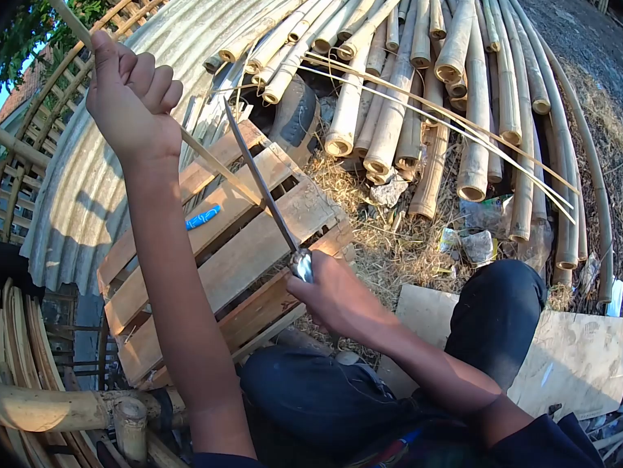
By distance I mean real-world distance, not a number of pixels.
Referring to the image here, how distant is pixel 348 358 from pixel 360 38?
992 millimetres

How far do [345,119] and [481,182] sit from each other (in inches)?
14.46

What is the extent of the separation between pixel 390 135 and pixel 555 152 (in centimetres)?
68.2

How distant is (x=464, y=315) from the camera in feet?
1.108

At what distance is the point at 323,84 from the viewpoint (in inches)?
39.35

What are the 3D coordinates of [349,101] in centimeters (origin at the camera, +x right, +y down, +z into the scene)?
(9.5, -34.9, 58.9)

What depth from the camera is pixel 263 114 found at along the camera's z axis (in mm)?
1000

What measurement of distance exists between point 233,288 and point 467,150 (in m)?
0.613

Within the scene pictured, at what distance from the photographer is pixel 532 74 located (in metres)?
0.583

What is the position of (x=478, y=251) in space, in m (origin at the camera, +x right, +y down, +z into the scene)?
(0.488, 0.054, 0.616)

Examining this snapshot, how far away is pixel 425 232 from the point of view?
28.23 inches

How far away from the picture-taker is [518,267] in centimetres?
28.2

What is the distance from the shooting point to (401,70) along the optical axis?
0.626m

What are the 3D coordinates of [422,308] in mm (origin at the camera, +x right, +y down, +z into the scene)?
(320, 219, 654)

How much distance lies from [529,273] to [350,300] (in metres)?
0.295

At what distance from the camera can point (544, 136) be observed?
620mm

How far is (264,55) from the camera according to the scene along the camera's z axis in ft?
2.166

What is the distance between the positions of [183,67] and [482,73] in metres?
1.151
